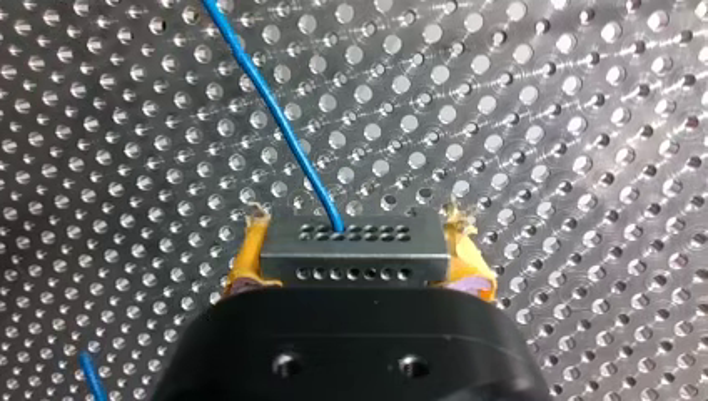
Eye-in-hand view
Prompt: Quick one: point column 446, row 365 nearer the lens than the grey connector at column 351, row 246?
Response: Yes.

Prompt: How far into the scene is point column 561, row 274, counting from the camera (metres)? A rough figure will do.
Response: It's roughly 0.27 metres from the lens.

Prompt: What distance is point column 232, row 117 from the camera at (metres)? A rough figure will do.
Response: I'd estimate 0.28 metres.

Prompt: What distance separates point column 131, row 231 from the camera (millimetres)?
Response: It's about 307 millimetres away.

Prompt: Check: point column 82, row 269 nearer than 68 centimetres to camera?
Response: Yes.

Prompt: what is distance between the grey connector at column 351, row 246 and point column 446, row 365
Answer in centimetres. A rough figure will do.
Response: That's roughly 5 centimetres.

